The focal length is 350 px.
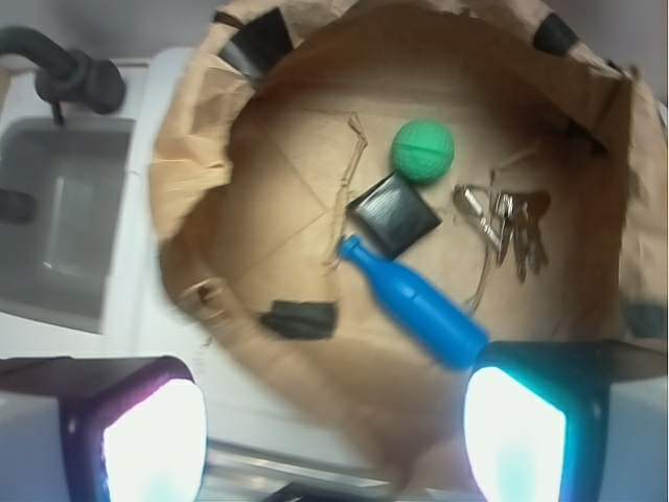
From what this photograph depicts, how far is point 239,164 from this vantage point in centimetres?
25.4

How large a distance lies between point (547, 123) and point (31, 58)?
364 mm

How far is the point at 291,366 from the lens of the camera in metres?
0.127

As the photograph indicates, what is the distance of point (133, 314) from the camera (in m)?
0.259

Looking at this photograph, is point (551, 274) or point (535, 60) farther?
point (551, 274)

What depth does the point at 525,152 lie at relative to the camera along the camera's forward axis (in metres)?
0.233

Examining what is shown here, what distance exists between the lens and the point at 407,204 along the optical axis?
22.3cm

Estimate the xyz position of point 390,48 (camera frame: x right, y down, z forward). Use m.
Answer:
(0.048, -0.137, 0.221)

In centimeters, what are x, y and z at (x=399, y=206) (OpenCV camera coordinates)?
(5.3, -3.2, 22.3)

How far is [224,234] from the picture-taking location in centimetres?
25.3

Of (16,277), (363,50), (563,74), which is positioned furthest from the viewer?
(16,277)

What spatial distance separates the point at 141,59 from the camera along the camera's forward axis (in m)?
0.279

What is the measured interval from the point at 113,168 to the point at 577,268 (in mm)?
369

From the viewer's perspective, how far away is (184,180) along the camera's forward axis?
153 millimetres

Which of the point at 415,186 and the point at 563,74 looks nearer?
the point at 563,74

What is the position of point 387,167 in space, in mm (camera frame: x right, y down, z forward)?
(49, -63, 244)

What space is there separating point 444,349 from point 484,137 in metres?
0.149

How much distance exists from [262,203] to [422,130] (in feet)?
0.391

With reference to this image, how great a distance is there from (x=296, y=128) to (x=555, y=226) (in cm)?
19.5

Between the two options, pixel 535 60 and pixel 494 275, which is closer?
pixel 535 60

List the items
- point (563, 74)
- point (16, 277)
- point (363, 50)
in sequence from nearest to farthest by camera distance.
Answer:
point (563, 74) < point (363, 50) < point (16, 277)

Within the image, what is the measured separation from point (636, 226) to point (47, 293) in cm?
41.6

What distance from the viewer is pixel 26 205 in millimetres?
220
